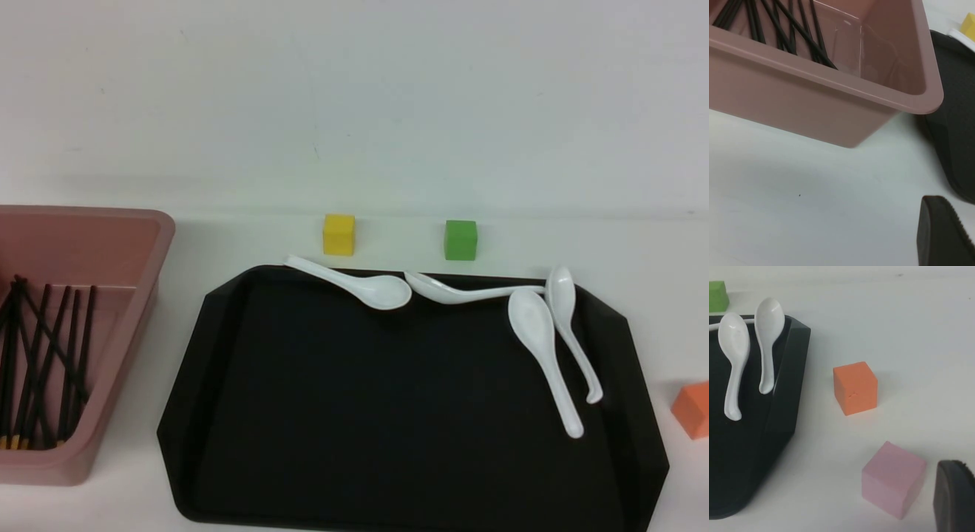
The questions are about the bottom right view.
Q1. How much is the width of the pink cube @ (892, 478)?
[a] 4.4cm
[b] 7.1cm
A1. [a] 4.4cm

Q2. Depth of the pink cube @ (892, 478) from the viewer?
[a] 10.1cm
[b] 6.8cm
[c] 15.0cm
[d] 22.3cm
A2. [d] 22.3cm

